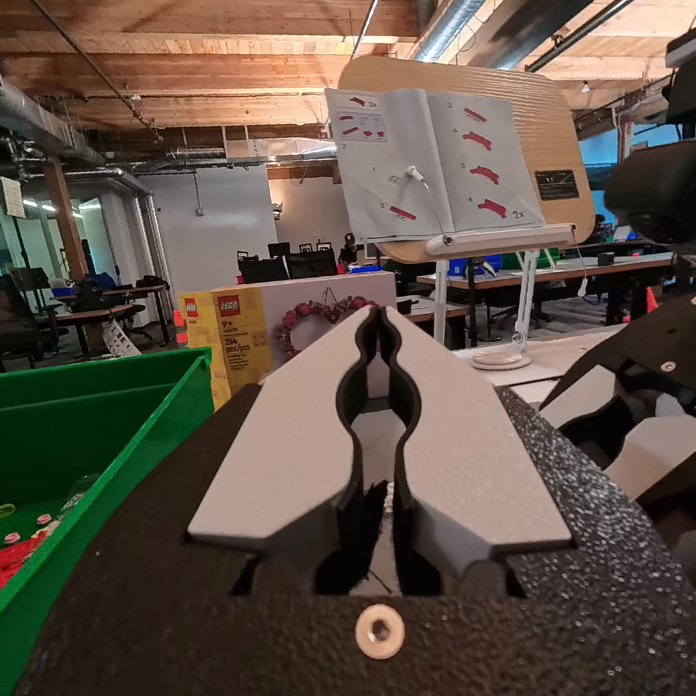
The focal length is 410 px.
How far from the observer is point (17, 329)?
3451 mm

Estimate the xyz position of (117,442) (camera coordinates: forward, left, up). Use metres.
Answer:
(0.327, 0.174, -0.073)

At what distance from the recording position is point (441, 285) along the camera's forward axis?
1.605 feet

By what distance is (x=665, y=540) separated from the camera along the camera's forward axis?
6.55 inches

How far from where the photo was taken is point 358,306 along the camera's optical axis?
17.17 inches

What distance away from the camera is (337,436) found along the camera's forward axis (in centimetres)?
8.2

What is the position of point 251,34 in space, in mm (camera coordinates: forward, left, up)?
(3943, 875, 2973)

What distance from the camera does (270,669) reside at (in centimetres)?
4.7

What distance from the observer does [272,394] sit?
0.095 metres

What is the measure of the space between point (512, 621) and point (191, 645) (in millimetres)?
39

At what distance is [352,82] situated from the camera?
1.458ft

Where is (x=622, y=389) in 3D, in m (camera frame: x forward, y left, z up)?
(0.190, -0.137, -0.021)

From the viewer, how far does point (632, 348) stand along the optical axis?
7.47 inches
